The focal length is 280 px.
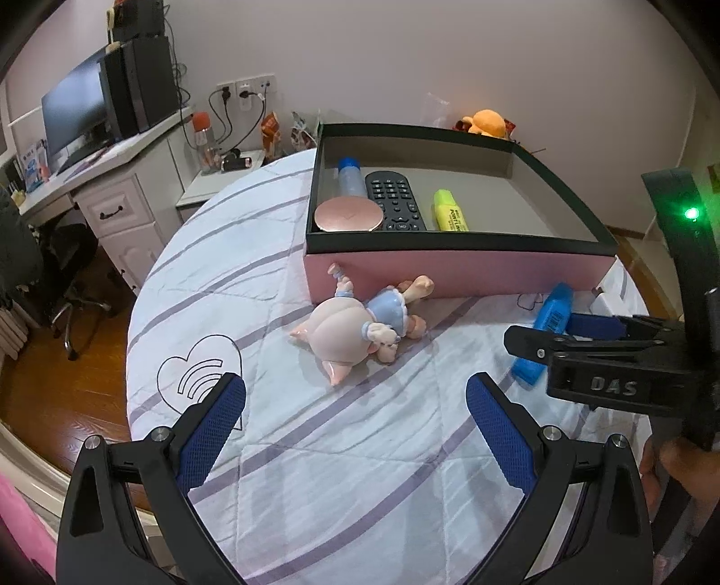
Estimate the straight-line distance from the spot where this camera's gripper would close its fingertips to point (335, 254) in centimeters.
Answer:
6.7

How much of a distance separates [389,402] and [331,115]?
1.15 meters

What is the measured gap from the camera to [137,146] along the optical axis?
524mm

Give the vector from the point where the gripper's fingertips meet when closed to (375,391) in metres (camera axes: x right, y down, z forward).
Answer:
(0.012, 0.019, 0.019)

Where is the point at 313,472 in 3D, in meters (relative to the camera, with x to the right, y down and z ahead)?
(-0.020, 0.089, 0.119)

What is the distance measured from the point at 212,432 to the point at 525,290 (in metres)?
0.23

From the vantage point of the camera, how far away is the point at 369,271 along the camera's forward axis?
171 mm

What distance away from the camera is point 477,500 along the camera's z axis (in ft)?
0.35

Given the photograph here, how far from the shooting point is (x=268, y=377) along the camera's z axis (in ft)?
0.50

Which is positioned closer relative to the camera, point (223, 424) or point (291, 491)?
point (223, 424)

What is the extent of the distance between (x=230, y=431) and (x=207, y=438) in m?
0.02

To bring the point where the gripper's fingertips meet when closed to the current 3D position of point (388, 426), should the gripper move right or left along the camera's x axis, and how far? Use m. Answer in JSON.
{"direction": "right", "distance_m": 0.019}

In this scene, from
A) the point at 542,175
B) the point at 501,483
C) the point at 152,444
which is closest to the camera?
the point at 152,444

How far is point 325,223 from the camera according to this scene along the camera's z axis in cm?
16.5

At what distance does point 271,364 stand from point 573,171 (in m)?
1.92

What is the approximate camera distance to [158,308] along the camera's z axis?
7.06 inches

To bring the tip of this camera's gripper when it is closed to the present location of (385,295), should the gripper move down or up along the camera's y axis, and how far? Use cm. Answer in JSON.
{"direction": "up", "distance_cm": 3.5}

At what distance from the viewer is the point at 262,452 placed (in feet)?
0.41

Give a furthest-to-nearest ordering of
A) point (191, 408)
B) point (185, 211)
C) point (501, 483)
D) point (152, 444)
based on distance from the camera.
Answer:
point (185, 211)
point (501, 483)
point (191, 408)
point (152, 444)

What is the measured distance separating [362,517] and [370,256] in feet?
0.47

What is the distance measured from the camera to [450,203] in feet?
0.79

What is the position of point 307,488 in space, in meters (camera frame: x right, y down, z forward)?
(-0.023, 0.096, 0.113)

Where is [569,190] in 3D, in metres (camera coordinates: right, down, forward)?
(0.241, -0.118, 0.223)

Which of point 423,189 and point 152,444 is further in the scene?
point 423,189

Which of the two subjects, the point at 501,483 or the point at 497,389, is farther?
the point at 501,483

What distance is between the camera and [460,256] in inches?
6.51

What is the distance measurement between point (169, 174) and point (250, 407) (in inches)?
38.06
